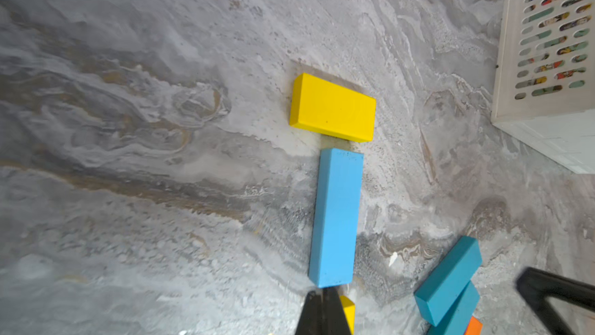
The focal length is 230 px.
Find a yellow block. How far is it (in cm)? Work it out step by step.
Position in the image: (331, 110)
Edges: (327, 134), (339, 86)
Apparent size = √((339 - 327)² + (134 - 86)²) = 49 px
Actual size ≈ 3.1 cm
Distance = focal length × actual size / apparent size = 230 × 3.1 / 49 = 14.6 cm
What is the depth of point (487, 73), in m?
0.266
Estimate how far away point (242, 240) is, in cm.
13.8
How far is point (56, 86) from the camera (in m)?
0.099
